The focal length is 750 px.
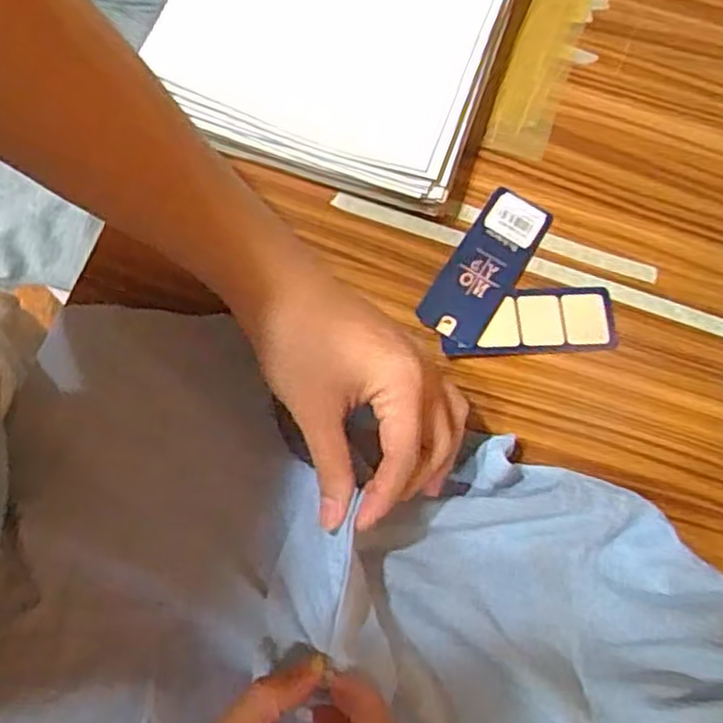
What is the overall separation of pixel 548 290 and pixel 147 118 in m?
0.280

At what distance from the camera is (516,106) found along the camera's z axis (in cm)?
53.9

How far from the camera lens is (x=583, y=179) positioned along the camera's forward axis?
53.1 centimetres

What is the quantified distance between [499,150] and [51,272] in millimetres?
570

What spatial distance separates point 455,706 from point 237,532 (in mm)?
157

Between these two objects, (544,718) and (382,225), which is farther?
(382,225)

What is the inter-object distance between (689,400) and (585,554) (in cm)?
12.8

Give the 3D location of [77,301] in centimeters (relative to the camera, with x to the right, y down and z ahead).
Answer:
(-18.8, -4.0, 49.4)

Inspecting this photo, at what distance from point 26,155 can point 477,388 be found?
0.292 metres

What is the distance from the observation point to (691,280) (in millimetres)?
511

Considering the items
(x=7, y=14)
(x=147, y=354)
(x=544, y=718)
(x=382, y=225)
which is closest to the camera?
(x=7, y=14)

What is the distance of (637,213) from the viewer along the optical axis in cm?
52.4

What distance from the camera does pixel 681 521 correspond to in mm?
463

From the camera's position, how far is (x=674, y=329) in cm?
50.0

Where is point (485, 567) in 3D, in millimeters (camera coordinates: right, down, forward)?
(73, 121, 439)

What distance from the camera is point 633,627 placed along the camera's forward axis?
43.2 centimetres

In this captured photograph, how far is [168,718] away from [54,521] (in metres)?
0.128

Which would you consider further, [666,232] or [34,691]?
[666,232]

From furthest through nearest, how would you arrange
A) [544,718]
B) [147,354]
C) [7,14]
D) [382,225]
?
[382,225]
[147,354]
[544,718]
[7,14]

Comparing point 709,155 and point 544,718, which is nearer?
point 544,718

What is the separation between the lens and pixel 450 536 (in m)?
0.444

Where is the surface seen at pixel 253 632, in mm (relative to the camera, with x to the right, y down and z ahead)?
(-55, 138, 381)

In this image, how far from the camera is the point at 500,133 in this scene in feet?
1.744
